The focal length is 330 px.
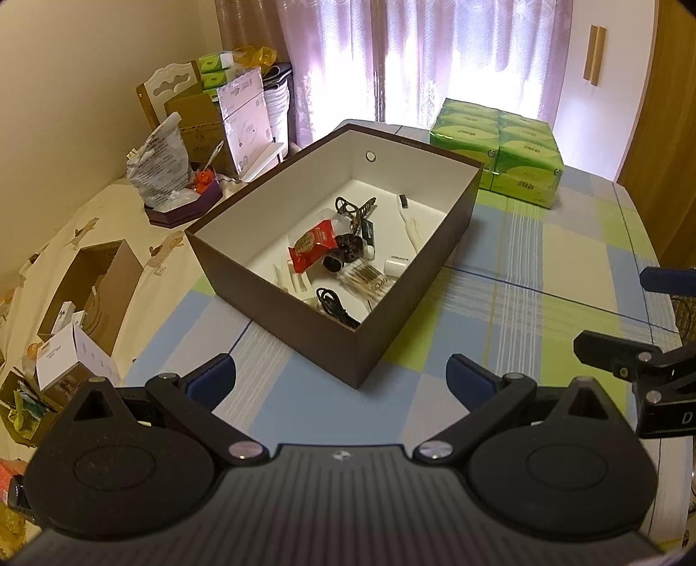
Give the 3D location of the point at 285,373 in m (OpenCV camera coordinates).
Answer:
(-0.062, 0.108, 0.346)

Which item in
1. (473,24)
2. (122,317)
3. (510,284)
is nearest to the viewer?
(510,284)

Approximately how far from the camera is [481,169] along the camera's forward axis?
409mm

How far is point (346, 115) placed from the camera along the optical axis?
5.238ft

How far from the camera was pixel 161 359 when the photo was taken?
0.358 meters

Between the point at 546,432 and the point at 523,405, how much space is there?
0.020 meters

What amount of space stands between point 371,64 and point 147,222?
4.027 feet

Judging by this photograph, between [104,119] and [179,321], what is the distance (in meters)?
1.447

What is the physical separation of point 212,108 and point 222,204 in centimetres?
88.6

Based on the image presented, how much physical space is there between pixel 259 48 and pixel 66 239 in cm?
129.3

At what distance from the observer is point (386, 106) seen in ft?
4.845

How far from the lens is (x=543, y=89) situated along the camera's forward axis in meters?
1.107

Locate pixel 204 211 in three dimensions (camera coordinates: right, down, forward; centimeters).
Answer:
(-46.7, -22.2, 102.3)

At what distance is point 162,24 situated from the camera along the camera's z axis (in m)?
1.159

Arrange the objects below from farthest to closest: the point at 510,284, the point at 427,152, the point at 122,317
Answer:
the point at 122,317 > the point at 427,152 > the point at 510,284

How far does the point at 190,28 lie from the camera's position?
4.375ft

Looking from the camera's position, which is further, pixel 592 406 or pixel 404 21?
pixel 404 21

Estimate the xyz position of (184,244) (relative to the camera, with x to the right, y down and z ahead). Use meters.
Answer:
(-0.489, -0.099, 0.925)

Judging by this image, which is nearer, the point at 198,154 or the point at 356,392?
the point at 356,392

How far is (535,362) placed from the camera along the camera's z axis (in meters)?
0.334

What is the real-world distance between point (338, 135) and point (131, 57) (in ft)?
4.925

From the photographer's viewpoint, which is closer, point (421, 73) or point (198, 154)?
point (198, 154)

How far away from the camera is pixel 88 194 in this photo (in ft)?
3.925
